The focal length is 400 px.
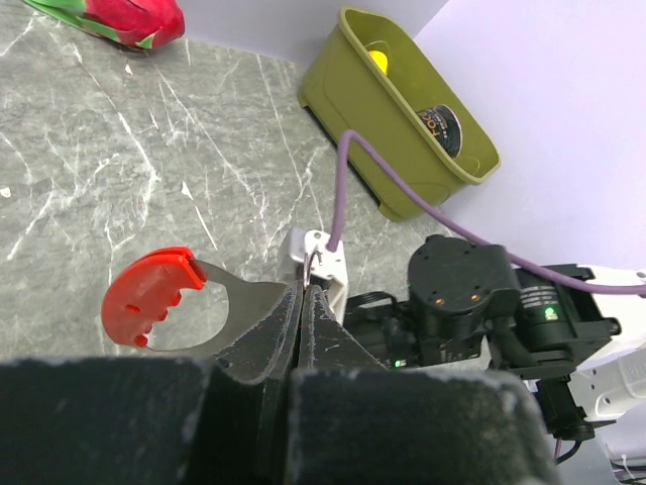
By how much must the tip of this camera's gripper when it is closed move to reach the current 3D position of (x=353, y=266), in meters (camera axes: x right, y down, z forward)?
(0.055, 0.015, 0.459)

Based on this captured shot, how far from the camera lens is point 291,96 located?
74.4cm

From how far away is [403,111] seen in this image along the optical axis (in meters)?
0.615

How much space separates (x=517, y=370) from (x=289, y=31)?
706mm

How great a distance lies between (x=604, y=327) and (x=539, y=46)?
2.295 ft

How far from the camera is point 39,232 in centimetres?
35.7

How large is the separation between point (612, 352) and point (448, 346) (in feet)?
0.407

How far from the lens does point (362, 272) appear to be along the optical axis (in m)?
0.614

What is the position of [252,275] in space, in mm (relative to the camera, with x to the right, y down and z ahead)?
(-84, 37, 482)

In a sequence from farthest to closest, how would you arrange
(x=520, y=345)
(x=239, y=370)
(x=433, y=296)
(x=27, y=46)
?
(x=27, y=46) > (x=520, y=345) > (x=433, y=296) > (x=239, y=370)

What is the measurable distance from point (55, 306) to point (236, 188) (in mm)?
266

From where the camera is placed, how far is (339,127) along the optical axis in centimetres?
70.7

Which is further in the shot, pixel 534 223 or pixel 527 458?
pixel 534 223

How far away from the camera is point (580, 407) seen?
528 mm

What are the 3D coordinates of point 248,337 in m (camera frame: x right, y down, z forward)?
(-0.017, 0.022, 0.092)

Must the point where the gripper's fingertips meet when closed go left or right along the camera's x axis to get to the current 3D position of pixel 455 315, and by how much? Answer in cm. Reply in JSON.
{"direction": "right", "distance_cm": 9.1}

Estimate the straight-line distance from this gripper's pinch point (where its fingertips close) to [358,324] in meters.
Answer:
0.176

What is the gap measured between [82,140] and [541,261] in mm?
852

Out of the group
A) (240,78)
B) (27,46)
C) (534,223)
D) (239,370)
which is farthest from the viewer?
(534,223)

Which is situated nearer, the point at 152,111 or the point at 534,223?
the point at 152,111

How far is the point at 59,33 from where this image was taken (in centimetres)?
48.3

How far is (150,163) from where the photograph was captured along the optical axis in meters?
0.472

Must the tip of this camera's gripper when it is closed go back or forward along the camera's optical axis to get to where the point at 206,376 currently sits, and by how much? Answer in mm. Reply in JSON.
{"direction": "back", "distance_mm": 112}

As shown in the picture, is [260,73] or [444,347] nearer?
[444,347]

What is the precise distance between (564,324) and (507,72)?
705mm

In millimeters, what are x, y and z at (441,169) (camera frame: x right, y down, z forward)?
(189, -119, 621)

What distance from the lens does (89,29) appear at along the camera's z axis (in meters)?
0.506
